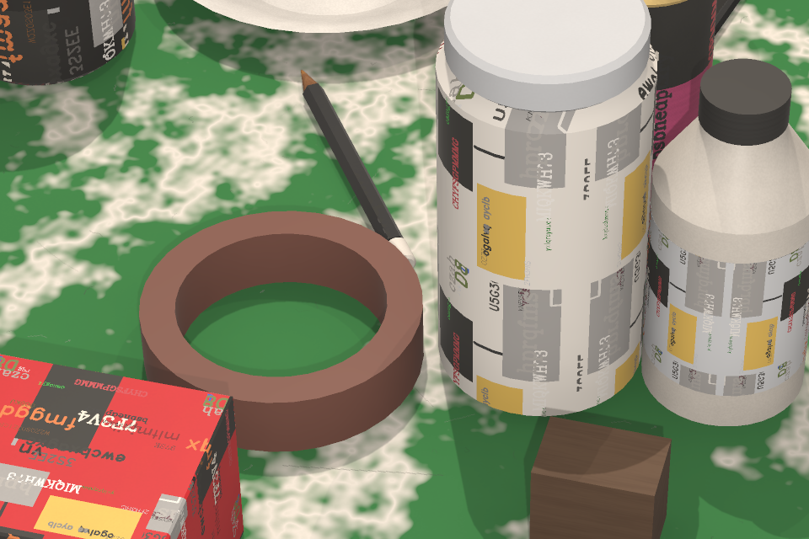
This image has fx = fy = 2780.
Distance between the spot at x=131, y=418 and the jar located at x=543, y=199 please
approximately 15.2 centimeters
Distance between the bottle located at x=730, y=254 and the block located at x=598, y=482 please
approximately 8.9 centimeters
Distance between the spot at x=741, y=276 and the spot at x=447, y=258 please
approximately 10.1 centimeters
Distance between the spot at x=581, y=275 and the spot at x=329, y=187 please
approximately 17.4 centimeters
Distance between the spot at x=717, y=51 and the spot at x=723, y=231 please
approximately 23.5 centimeters
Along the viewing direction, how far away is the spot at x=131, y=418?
approximately 89.3 centimeters
